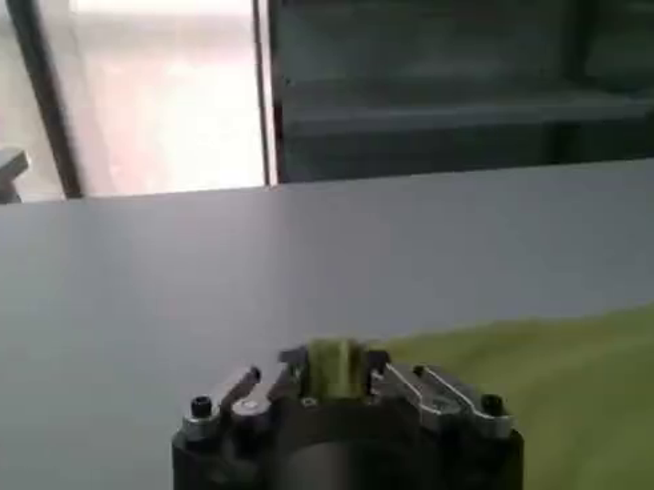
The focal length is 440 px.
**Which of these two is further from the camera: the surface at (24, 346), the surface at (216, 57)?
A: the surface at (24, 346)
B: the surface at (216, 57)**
B

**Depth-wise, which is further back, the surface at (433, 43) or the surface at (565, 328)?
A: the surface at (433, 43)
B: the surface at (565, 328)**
A

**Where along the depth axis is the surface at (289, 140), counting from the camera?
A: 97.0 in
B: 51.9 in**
B

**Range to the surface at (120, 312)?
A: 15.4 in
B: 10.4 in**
B

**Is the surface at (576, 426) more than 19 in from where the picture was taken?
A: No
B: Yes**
A

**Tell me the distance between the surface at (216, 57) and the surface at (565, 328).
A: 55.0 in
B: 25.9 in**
A

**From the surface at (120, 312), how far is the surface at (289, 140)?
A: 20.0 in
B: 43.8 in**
B

